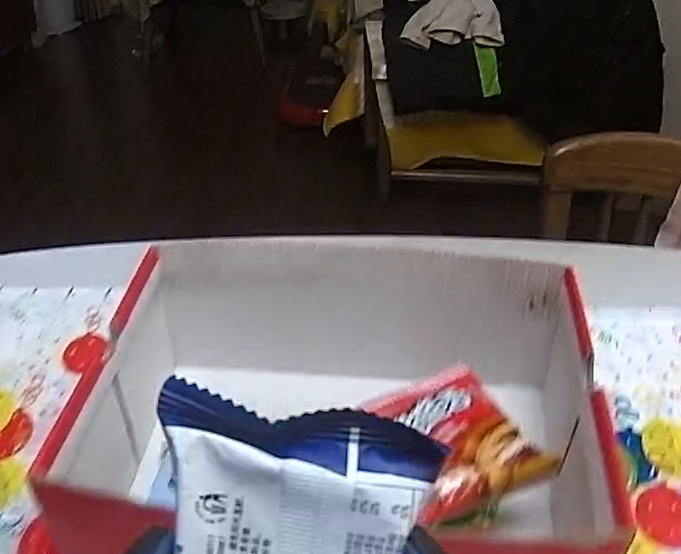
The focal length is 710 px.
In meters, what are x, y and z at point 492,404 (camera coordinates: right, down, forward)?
(0.089, 0.073, 0.405)

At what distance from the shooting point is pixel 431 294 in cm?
47.0

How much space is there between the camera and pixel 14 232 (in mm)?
2168

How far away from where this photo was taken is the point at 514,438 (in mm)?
374

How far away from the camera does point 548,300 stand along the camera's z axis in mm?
459

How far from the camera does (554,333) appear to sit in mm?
472

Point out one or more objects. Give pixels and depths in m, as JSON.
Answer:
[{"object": "white-and-blue packet", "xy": [293, 538], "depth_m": 0.131}]

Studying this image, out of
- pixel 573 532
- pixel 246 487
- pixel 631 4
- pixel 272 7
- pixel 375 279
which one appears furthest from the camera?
pixel 272 7

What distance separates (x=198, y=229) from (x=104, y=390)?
5.853 ft

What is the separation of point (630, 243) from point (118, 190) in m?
1.87

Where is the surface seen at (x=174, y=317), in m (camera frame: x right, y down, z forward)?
(-0.118, 0.028, 0.500)

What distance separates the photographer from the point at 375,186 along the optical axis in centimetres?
231.5

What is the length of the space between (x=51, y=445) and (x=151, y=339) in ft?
0.50

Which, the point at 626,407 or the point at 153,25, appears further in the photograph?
the point at 153,25

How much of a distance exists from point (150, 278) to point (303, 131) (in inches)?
91.49

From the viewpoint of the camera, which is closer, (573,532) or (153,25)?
(573,532)

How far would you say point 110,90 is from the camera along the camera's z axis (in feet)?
10.72

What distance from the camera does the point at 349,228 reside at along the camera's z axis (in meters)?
2.10
